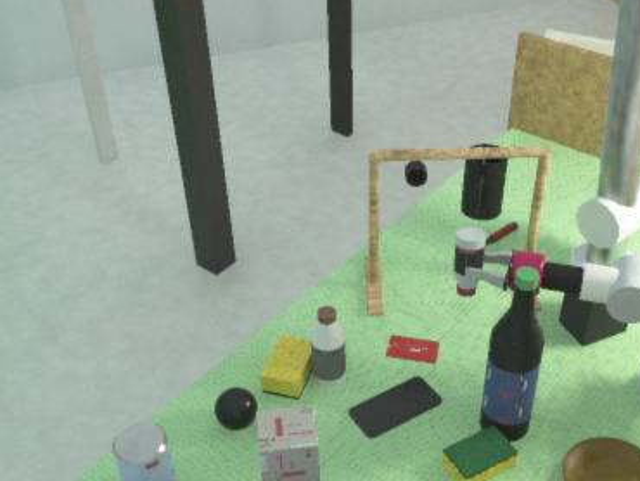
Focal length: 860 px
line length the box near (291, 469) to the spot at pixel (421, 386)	0.38m
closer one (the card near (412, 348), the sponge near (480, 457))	the sponge
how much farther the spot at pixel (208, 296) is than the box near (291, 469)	1.77m
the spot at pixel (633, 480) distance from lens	1.21m
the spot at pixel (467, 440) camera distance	1.24m
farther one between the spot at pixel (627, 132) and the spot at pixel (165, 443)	the spot at pixel (627, 132)
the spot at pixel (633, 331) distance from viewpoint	1.46m
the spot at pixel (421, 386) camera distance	1.37m
